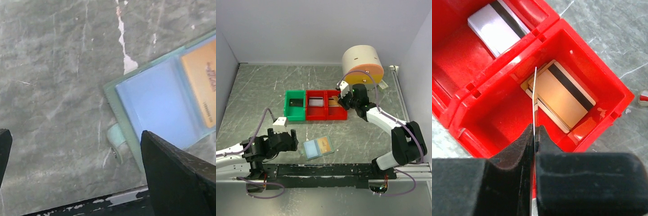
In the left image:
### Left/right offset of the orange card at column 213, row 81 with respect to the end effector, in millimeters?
Around 137 millimeters to the right.

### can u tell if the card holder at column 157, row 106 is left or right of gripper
Right for the card holder at column 157, row 106.

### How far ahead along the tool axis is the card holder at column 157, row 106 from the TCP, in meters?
About 0.081 meters.

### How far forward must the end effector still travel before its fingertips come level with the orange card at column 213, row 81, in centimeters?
Roughly 11.2 centimeters ahead of the tips.

